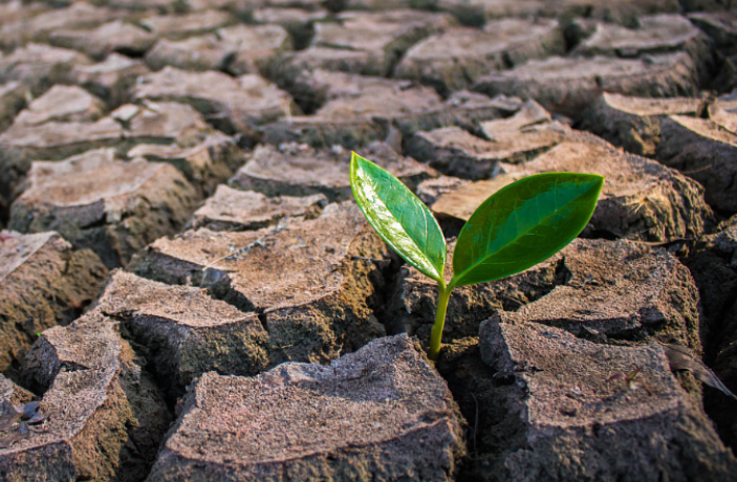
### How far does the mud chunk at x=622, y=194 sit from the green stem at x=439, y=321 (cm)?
10.3

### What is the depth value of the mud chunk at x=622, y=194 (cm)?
27.2

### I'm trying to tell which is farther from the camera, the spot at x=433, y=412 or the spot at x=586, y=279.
spot at x=586, y=279

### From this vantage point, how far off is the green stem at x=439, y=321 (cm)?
21.9

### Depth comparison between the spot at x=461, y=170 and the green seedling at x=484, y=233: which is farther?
spot at x=461, y=170

